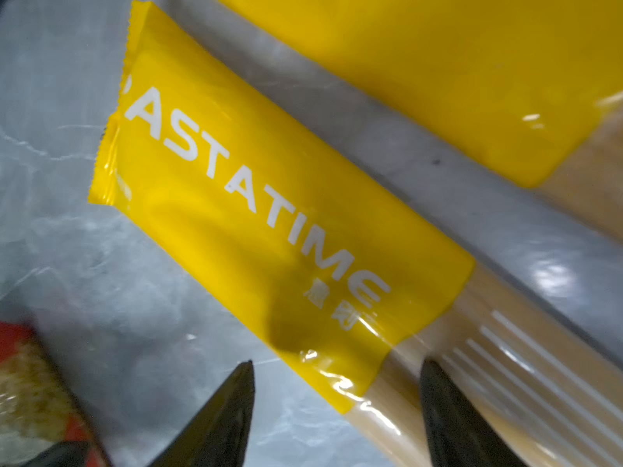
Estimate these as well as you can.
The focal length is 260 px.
<question>In this picture, how far from the camera is pixel column 496, row 395, in centimeters?</question>
<answer>8.1 centimetres</answer>
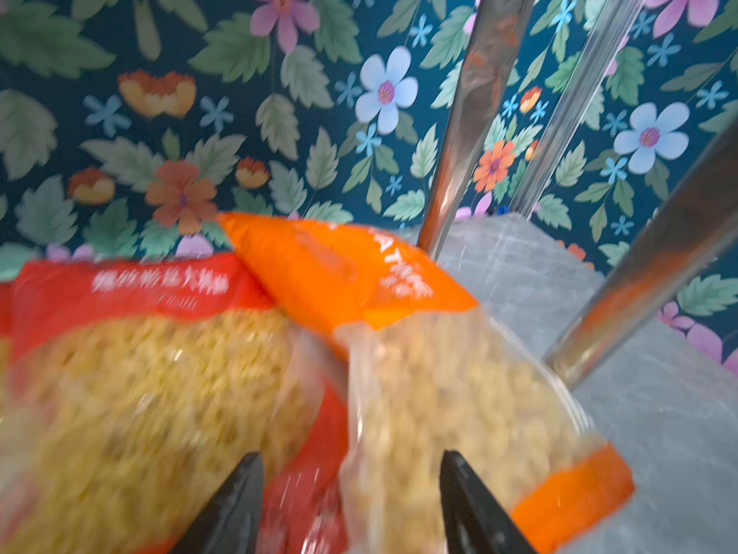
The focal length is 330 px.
<question>In this picture, how far from the camera is pixel column 437, row 410, in centimeters?</question>
<answer>17.5 centimetres</answer>
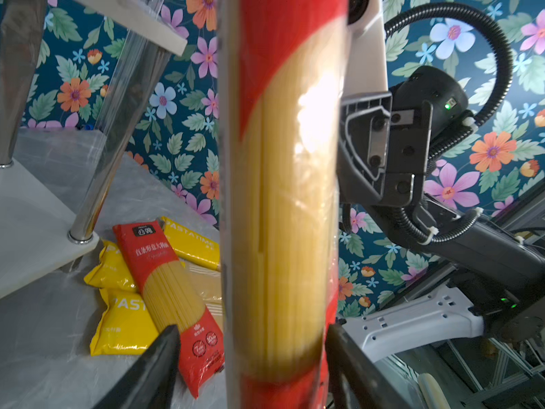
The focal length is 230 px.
<question>In this picture, how far from the camera is pixel column 182, row 247, in centimeters?</question>
<answer>49.2 centimetres</answer>
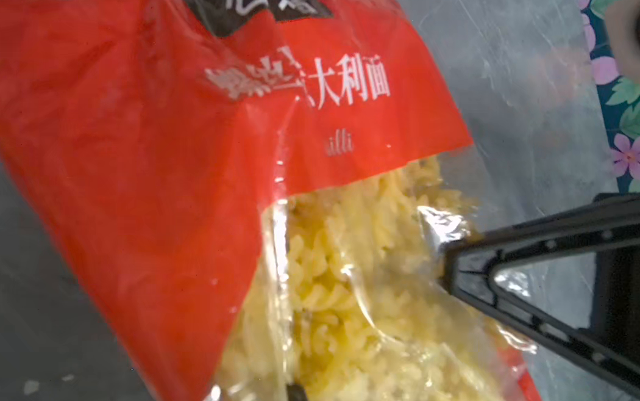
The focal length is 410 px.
<question>In this picture, how far from the camera is pixel column 577, row 56, in centimeters?</question>
<answer>54.7 centimetres</answer>
